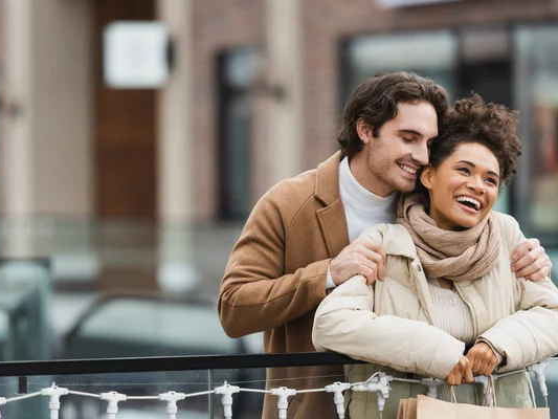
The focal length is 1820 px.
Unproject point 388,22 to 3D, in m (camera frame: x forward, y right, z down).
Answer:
(25.49, 1.54, -2.61)

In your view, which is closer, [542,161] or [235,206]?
[542,161]

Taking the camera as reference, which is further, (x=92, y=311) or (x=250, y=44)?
(x=250, y=44)

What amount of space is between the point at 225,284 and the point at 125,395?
856 millimetres

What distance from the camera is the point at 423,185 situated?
18.6 ft

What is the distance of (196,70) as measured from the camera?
29.4m

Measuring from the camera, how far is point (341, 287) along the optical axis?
5.23 meters

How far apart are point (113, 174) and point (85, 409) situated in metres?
30.3

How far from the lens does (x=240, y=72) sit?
2872 cm

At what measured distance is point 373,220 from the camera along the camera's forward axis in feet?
19.4

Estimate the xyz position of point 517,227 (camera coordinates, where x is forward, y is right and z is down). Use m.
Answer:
(5.65, 0.74, 0.06)

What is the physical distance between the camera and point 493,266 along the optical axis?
17.6ft

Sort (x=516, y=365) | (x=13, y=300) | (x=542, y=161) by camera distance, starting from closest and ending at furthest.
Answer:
(x=516, y=365), (x=13, y=300), (x=542, y=161)

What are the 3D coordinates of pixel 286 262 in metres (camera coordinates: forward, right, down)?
(5.97, 0.02, 0.17)

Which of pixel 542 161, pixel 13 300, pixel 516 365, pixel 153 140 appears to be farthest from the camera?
pixel 153 140

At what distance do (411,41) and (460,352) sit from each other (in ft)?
67.0

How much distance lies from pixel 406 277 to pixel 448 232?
0.60 ft

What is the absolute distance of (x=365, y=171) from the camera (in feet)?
19.2

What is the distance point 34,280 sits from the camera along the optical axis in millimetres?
13009

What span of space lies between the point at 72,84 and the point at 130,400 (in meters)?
29.5

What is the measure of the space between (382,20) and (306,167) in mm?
2618

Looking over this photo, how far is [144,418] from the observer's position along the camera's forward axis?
19.1 ft

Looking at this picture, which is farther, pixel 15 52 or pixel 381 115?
pixel 15 52
